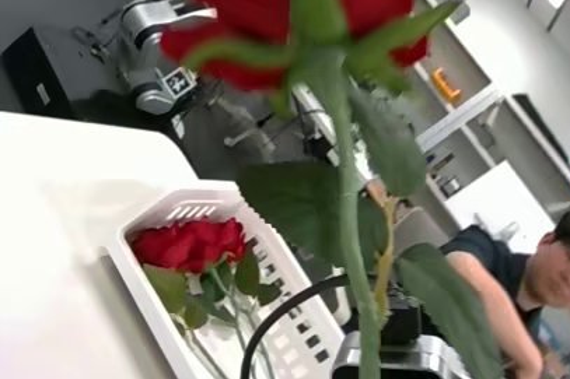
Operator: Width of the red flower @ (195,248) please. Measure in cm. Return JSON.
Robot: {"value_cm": 6.1}
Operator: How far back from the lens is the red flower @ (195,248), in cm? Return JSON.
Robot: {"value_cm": 69.3}
